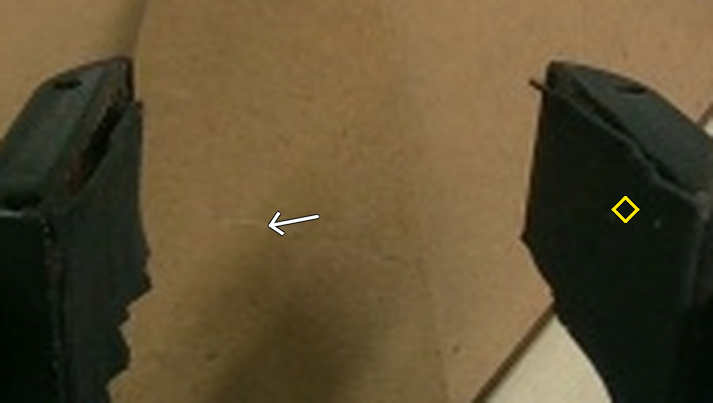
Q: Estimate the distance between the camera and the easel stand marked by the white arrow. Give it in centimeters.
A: 15.3 centimetres
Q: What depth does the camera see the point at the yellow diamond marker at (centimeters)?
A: 8.9 centimetres
